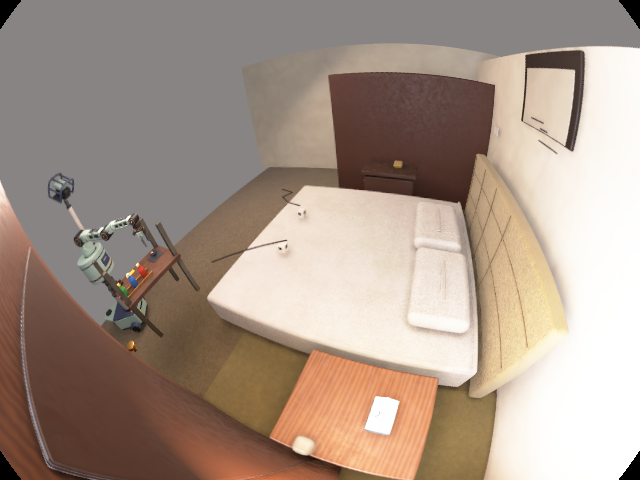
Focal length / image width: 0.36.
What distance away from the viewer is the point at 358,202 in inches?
106.97

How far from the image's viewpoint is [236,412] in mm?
1301

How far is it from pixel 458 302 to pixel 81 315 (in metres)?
2.03

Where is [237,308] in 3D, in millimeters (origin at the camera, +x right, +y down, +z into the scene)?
(-653, 542, 1693)

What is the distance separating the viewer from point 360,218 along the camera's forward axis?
245.2 centimetres

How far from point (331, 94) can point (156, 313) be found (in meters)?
3.50

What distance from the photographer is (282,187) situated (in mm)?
4094

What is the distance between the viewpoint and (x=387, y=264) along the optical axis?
188.5 centimetres

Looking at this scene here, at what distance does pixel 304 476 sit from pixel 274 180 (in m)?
4.47

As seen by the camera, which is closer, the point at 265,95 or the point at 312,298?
the point at 312,298

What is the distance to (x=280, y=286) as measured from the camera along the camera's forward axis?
1834 millimetres

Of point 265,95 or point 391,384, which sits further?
point 265,95

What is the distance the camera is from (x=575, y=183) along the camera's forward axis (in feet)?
2.23

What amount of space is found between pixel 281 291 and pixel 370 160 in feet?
7.44

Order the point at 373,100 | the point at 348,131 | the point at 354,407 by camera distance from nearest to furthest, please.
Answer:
the point at 354,407 → the point at 373,100 → the point at 348,131

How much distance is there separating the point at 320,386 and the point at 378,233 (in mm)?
1574

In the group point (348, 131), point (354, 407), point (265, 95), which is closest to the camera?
point (354, 407)

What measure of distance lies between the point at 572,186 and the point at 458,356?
1265mm

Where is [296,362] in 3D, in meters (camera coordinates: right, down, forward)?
(-0.184, 0.957, 1.624)

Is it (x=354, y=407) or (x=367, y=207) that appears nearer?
(x=354, y=407)

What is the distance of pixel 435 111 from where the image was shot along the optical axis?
230.8cm

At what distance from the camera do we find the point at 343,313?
1.57m

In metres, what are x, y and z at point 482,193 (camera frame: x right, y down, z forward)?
(1.620, -0.464, 1.875)
